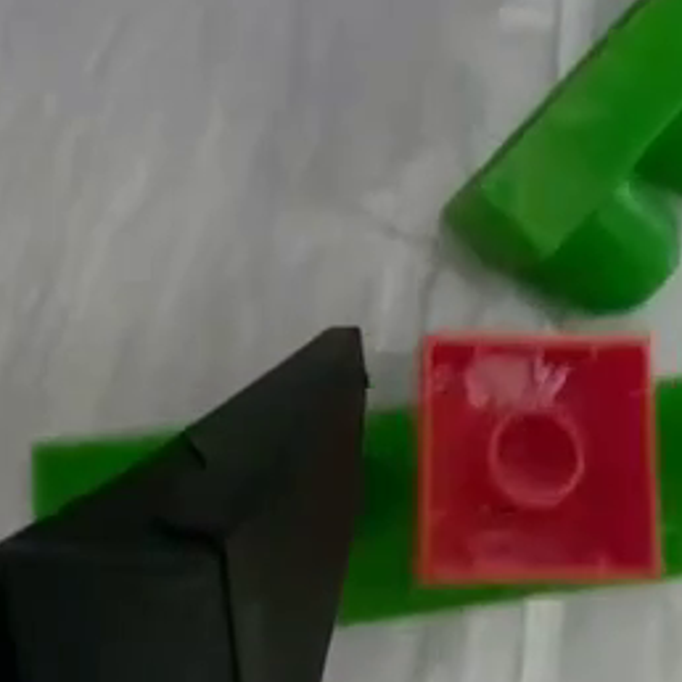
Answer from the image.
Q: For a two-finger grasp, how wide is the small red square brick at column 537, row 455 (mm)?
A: approximately 31 mm
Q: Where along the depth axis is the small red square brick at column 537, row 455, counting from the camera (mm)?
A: approximately 112 mm
